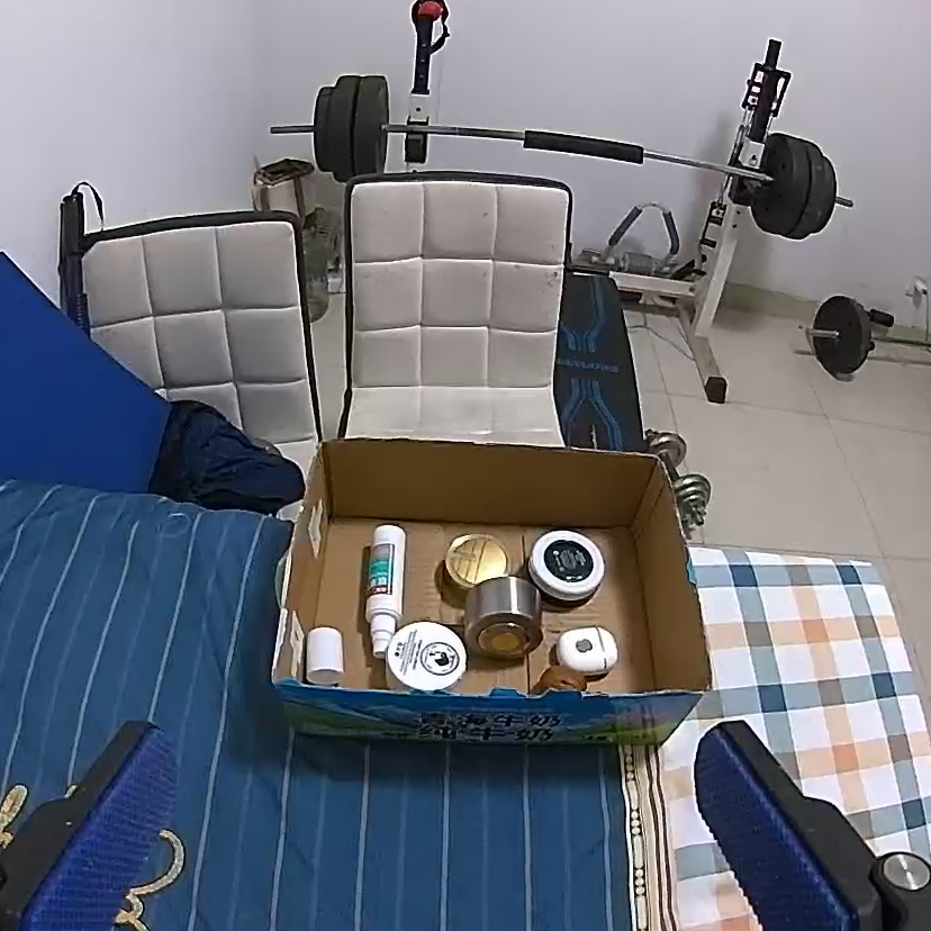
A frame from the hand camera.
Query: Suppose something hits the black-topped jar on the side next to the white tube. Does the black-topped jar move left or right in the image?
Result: right
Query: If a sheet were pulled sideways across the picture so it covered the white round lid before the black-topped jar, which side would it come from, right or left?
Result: left
